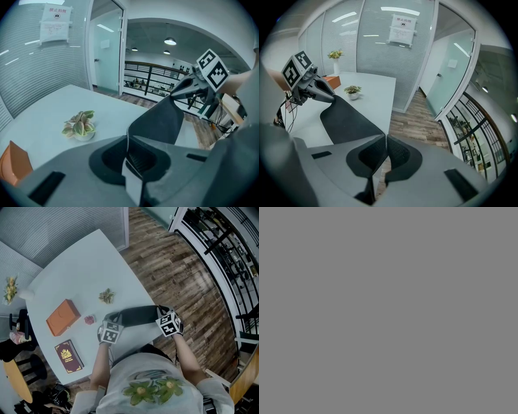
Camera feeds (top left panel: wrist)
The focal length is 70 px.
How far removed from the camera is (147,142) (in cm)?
8.0

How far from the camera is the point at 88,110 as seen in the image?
26.1 cm

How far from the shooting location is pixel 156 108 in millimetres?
171

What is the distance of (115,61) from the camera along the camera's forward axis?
1.466 metres

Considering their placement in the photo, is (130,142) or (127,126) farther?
(127,126)

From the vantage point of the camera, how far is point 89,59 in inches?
28.69

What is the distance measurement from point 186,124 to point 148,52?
573.4cm

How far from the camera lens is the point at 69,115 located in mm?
219

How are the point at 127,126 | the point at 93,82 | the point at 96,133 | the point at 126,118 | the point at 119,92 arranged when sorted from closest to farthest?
the point at 96,133 < the point at 127,126 < the point at 126,118 < the point at 119,92 < the point at 93,82

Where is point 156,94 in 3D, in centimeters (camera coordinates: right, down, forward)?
(81.5, -28.3, 194.6)

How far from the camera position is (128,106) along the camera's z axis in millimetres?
309

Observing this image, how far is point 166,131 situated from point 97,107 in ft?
0.917

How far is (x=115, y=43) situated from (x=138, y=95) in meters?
1.476

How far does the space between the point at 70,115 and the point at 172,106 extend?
0.396 m

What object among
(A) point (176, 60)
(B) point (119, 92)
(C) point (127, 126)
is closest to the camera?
(C) point (127, 126)

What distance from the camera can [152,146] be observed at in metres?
0.070

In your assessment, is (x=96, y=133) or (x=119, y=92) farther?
(x=119, y=92)

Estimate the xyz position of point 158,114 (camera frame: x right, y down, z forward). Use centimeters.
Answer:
(7.7, 3.0, 16.6)

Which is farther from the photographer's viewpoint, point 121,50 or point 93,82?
point 93,82

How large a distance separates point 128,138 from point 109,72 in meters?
1.907

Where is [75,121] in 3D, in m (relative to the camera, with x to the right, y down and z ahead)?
(-0.129, 0.044, 0.128)

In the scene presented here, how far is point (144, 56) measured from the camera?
4472 mm

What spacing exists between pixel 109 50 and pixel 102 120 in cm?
184.7
